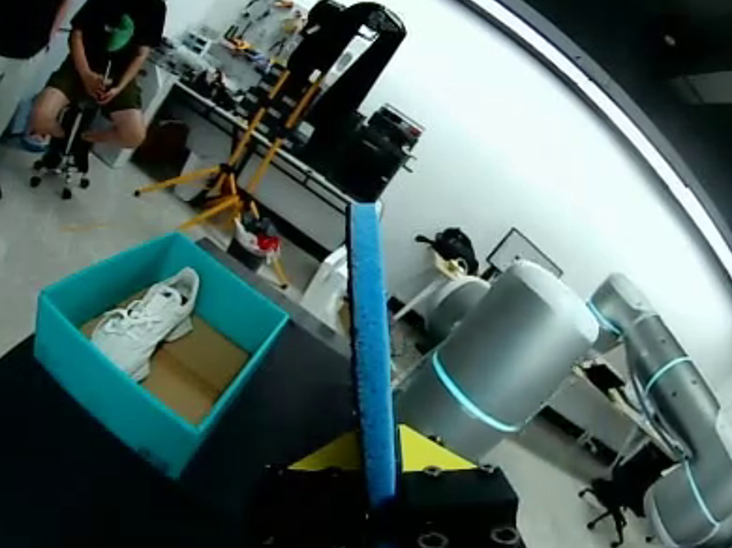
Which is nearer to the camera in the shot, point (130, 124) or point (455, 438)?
point (455, 438)

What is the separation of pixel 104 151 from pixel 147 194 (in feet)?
1.75

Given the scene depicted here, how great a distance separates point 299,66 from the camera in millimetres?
2122

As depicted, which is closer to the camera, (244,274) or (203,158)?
(244,274)

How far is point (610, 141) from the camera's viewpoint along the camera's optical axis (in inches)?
106.00

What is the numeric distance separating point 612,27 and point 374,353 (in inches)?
126.33

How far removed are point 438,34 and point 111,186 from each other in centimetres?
263.0

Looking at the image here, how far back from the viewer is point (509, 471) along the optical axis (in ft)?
7.96

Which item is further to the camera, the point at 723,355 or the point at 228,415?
the point at 723,355

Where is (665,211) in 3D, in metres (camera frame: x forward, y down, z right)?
(2.772, -0.570, 2.656)

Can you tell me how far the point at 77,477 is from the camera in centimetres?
36.9

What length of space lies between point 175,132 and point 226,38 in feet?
3.04

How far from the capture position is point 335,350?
40.97 inches

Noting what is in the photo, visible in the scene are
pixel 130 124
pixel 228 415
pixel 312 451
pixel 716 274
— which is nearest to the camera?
pixel 228 415

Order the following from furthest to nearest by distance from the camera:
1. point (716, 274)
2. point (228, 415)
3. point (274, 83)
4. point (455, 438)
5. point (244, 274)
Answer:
1. point (716, 274)
2. point (274, 83)
3. point (244, 274)
4. point (228, 415)
5. point (455, 438)

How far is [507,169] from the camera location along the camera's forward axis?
2885 mm

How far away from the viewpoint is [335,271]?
246.2 centimetres

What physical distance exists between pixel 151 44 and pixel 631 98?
10.471ft

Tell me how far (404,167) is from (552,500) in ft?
9.20

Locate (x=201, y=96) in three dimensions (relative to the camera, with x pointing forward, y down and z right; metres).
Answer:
(2.573, -1.316, -1.238)

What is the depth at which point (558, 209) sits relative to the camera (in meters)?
2.92

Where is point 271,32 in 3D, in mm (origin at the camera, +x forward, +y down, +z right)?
(2814, -2010, -817)

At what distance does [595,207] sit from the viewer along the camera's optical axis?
9.410 feet
